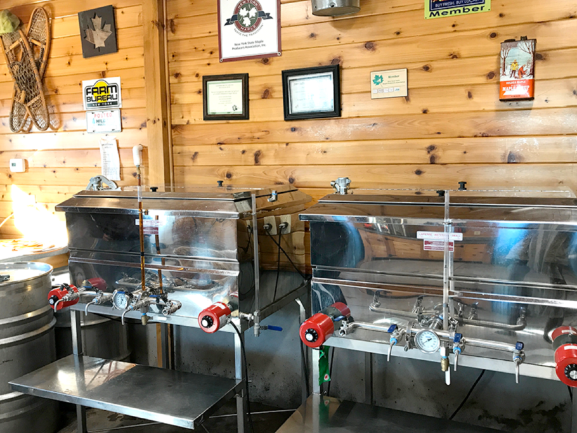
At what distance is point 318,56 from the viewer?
2.46 meters

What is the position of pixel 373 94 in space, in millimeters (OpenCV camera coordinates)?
(396, -573, 2367)

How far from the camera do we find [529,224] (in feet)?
4.86

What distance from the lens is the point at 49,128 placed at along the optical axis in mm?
3254

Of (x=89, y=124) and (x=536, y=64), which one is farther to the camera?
(x=89, y=124)

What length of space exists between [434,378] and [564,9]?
1689 mm

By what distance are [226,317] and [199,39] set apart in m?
1.62

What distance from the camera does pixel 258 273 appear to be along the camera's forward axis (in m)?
2.02

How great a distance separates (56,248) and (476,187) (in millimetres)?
2301

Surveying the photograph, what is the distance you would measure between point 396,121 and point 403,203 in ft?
2.45

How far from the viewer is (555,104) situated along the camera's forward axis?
2069mm

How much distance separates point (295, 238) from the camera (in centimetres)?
243

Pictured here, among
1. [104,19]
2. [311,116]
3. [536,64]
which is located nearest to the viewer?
[536,64]

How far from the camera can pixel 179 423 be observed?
1774mm

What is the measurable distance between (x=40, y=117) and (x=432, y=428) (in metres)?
2.90

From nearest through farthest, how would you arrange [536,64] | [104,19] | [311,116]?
[536,64] → [311,116] → [104,19]

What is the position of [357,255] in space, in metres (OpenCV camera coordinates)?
(0.23, 0.13, 1.71)

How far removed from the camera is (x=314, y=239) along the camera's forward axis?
5.84 feet

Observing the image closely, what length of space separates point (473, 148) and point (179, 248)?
1.33 m

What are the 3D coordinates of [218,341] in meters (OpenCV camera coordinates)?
(-0.41, 0.73, 2.94)

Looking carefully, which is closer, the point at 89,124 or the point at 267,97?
the point at 267,97

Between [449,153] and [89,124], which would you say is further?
[89,124]

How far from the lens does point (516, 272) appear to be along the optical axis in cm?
152
